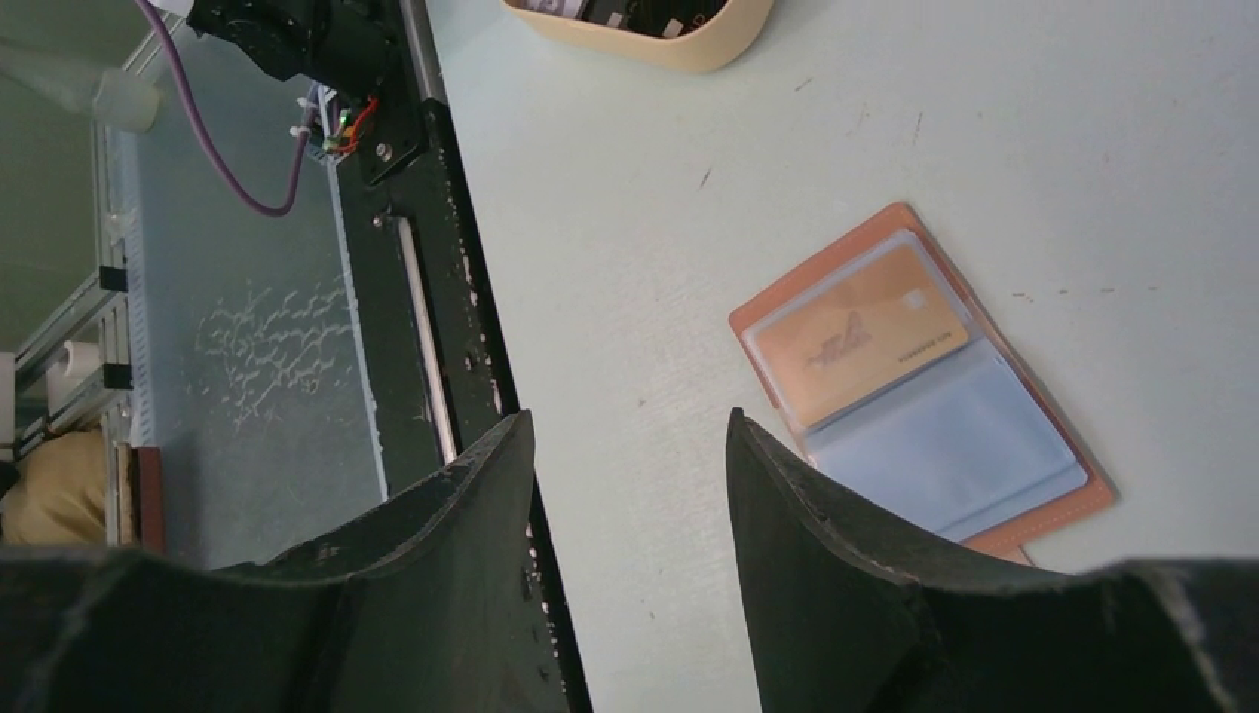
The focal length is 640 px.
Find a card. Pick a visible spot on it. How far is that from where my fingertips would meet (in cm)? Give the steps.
Where the fingertips would meet: pixel (628, 429), depth ≈ 14.9 cm
Card: pixel (876, 326), depth ≈ 30.0 cm
Forward = object depth - fingertip depth = 30.0 - 14.9 = 15.1 cm
Right of the fingertips ≈ 11.5 cm
Down from the fingertips ≈ -3.1 cm
Distance = √(forward² + right² + down²) = √(15.1² + 11.5² + (-3.1)²) = 19.2 cm
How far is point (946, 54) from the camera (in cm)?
30.8
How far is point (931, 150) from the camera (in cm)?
30.6
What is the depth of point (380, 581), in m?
0.061
